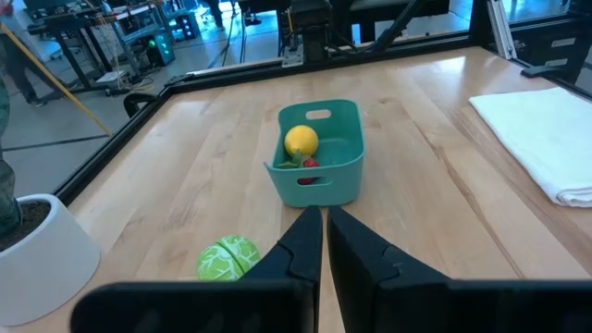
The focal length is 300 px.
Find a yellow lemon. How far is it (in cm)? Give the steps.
Position in the image: (301, 140)
Edges: (284, 140), (317, 140)
Apparent size = 317 - 284 = 33 px
Actual size ≈ 4.3 cm
Depth = focal length · actual size / apparent size = 300 · 4.3 / 33 = 39.1 cm
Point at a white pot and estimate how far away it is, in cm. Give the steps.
Position in the image: (50, 263)
Edges: (49, 195), (49, 312)
Apparent size = 312 - 195 = 117 px
Actual size ≈ 10.6 cm
Depth = focal length · actual size / apparent size = 300 · 10.6 / 117 = 27.2 cm
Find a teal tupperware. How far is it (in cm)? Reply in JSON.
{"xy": [334, 190], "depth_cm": 29.7}
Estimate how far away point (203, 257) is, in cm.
24.1
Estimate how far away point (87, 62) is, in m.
4.257
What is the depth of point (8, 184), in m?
0.245
